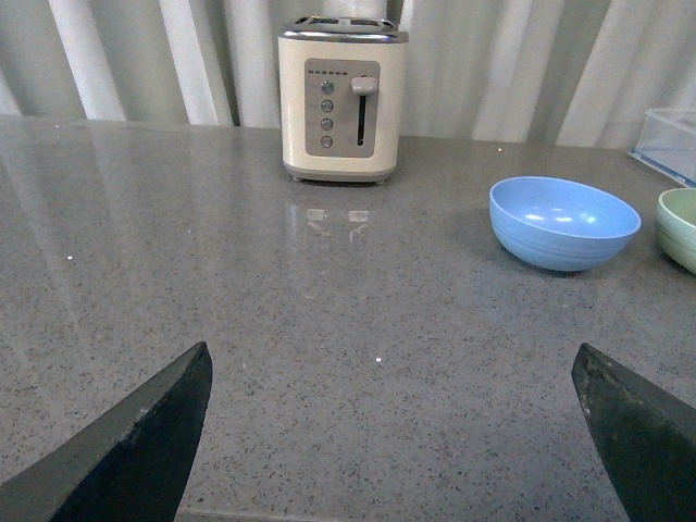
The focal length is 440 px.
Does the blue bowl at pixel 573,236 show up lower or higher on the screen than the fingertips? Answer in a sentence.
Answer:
In the photo, the blue bowl at pixel 573,236 appears higher than the fingertips.
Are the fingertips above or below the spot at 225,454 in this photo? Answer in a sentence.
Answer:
The fingertips appear above the spot at 225,454 in the photo.
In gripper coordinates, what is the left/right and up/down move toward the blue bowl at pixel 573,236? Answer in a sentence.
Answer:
The in-plane displacement from the gripper axis to the blue bowl at pixel 573,236 amounts to 183 millimeters to the right and 90 millimeters down.
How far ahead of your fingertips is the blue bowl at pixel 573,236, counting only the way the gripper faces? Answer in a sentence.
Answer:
The axial distance from the jaws to the blue bowl at pixel 573,236 is 251 millimeters.
